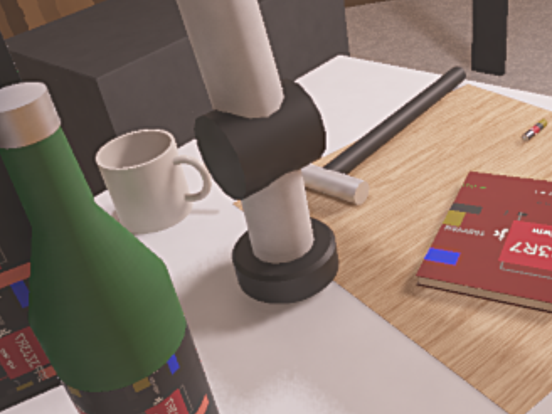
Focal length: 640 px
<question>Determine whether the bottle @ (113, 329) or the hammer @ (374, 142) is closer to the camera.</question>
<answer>the bottle</answer>
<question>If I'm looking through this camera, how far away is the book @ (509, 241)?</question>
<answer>~58.7 cm</answer>
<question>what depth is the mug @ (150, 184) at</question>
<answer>~69.3 cm</answer>
